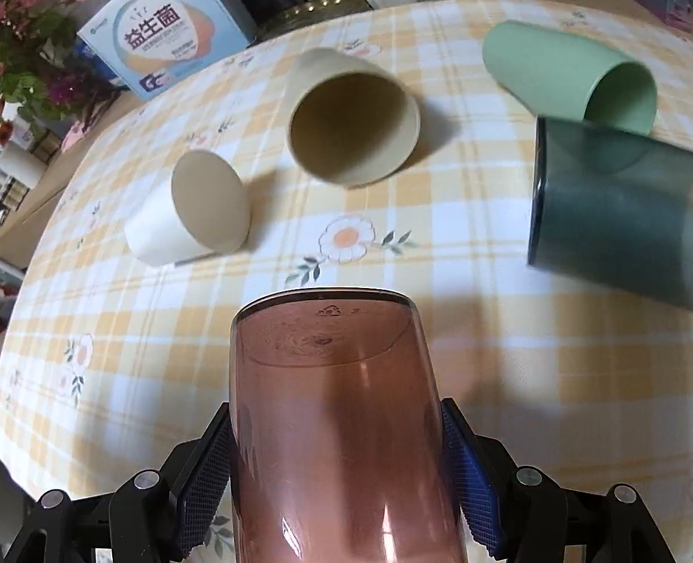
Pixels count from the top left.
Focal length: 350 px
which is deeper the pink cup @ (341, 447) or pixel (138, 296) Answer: Pixel (138, 296).
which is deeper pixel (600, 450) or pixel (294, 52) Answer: Pixel (294, 52).
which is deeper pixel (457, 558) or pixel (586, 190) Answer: Pixel (586, 190).
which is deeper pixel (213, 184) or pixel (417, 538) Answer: Pixel (213, 184).
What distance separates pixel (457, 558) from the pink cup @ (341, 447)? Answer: Approx. 4.5 cm.
